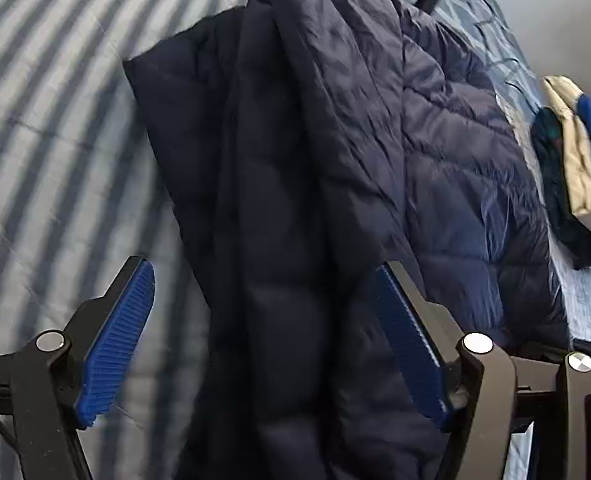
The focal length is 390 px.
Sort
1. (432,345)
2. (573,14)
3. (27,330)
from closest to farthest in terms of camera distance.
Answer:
1. (432,345)
2. (27,330)
3. (573,14)

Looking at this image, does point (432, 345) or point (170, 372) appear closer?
point (432, 345)

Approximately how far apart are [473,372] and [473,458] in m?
0.024

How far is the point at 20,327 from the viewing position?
0.154 metres

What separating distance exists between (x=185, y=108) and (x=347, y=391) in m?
0.167

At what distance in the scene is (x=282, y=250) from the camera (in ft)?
0.537

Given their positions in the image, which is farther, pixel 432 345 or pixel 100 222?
pixel 100 222

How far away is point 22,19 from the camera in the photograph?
167 millimetres

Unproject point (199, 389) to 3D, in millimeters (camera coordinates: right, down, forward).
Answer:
(-51, 86, 203)

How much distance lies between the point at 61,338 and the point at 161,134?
15.7cm

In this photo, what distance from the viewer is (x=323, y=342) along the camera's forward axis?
0.525 feet

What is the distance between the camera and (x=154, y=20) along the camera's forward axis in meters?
0.235

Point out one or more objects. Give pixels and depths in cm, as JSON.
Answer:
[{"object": "striped bedspread", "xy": [7, 120], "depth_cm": 16.1}]

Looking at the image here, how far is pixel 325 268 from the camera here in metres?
0.165

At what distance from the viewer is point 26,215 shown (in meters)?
0.166

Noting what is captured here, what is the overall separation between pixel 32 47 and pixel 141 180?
0.110m

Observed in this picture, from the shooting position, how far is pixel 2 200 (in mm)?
157

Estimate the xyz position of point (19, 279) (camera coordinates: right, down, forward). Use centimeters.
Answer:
(-13.5, 2.6, 15.8)
